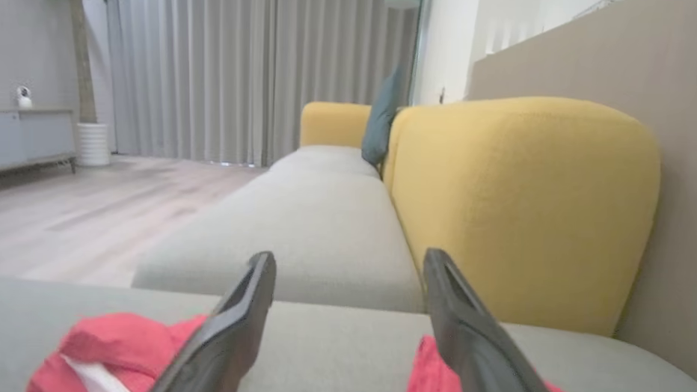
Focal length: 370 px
Question: What's the depth of pixel (616, 384) in this frame (cm)? Digits only.
Answer: 38.4

Question: Pixel (530, 317) — depth (cm)? Digits only.
Answer: 59.4

Question: If I'm looking through this camera, how far away is pixel (272, 140) (cm)? Digits only.
Answer: 388.7

Question: Work out how far pixel (417, 271) is from the camera's viewpoint. Answer in cm. Digits only.
Answer: 78.7

Question: Pixel (295, 301) — depth (cm)? Digits only.
Answer: 64.7

